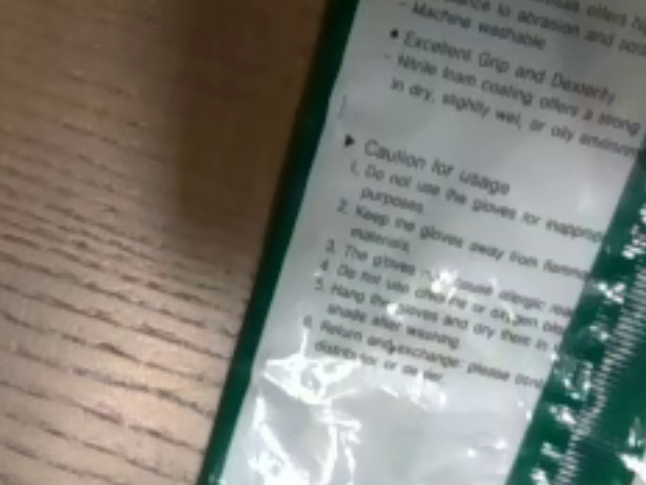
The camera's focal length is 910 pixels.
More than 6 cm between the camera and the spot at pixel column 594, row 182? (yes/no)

yes

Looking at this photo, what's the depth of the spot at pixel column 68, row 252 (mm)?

~165 mm

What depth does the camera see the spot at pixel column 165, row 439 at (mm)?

~171 mm

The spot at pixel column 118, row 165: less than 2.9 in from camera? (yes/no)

no

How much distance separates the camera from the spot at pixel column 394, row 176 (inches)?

~5.9 in

